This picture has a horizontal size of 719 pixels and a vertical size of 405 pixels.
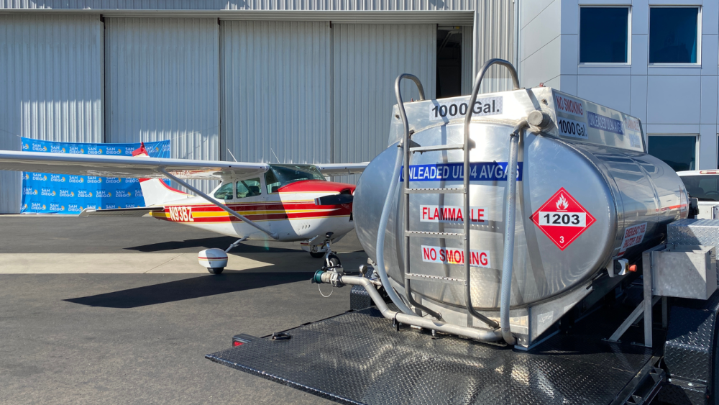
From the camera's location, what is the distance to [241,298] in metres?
7.31

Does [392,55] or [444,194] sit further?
[392,55]

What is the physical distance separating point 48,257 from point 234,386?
8815 mm

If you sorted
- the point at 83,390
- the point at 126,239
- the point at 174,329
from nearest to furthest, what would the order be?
1. the point at 83,390
2. the point at 174,329
3. the point at 126,239

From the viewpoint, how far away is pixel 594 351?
3.00 metres

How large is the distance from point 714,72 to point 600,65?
3.08 m

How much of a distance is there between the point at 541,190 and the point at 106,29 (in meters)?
22.0

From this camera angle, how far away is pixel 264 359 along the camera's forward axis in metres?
3.01

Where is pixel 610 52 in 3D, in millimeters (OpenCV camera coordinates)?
(7255, -4351, 14625)

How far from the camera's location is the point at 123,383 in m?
4.17

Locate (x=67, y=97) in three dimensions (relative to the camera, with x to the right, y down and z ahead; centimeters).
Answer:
(-1192, -429, 2066)

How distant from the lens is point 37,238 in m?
13.9

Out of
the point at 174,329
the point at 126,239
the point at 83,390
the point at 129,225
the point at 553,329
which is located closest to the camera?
the point at 553,329

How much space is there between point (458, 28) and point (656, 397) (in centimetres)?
1944

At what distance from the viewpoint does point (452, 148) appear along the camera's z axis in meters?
2.95

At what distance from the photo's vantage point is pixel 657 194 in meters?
3.54

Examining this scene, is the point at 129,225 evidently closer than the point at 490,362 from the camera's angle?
No

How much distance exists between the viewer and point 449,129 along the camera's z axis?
10.3 feet

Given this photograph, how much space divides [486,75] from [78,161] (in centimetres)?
1351

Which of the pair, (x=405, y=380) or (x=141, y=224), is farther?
(x=141, y=224)

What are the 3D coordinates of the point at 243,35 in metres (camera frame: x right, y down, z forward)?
(-4.65, -6.68, 20.23)

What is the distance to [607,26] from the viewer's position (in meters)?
14.5

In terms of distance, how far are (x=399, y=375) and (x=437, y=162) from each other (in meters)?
1.26
